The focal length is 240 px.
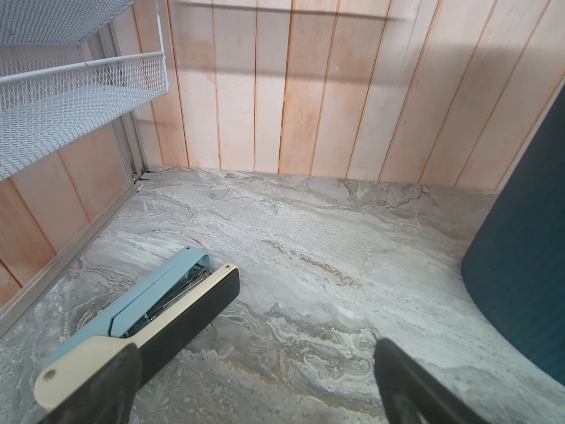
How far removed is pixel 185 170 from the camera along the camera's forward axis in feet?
1.421

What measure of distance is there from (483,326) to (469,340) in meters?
0.026

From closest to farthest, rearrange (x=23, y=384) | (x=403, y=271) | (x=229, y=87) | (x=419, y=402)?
(x=419, y=402) < (x=23, y=384) < (x=403, y=271) < (x=229, y=87)

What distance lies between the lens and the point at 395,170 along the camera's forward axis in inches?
19.36

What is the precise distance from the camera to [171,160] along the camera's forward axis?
18.56 inches

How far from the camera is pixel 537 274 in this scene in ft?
0.685

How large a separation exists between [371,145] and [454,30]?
17.8 centimetres

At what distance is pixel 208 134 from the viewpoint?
446 mm

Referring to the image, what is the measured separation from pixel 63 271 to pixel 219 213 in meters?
0.191

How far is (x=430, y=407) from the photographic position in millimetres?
68

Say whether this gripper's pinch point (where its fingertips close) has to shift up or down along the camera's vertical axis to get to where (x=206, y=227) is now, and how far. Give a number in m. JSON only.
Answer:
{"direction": "up", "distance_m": 0.034}

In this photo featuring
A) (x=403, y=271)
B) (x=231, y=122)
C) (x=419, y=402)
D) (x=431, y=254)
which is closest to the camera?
(x=419, y=402)

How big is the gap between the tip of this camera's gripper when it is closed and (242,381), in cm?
11.4

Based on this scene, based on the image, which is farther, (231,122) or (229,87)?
(231,122)

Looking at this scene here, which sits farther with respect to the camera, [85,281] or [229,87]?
[229,87]

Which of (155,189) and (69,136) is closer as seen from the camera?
(69,136)

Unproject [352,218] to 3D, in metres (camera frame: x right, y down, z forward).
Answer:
(0.101, 0.009, 0.363)

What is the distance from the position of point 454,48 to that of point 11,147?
1.762 feet

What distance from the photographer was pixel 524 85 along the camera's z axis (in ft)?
1.406

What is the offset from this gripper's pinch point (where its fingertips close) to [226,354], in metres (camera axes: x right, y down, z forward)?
(-0.037, 0.059, 0.101)

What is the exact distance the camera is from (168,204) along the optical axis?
348mm

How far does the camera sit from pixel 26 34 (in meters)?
0.220

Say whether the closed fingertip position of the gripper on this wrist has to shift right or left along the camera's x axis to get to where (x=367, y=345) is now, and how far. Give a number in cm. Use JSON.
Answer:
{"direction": "right", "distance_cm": 8.5}

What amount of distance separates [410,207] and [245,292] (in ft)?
0.982

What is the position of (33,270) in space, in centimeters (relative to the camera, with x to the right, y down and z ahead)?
(-32.1, 7.0, 27.0)

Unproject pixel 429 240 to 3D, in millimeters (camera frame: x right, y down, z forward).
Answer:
(194, 36, 341)

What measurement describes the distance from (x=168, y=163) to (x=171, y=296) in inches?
13.96
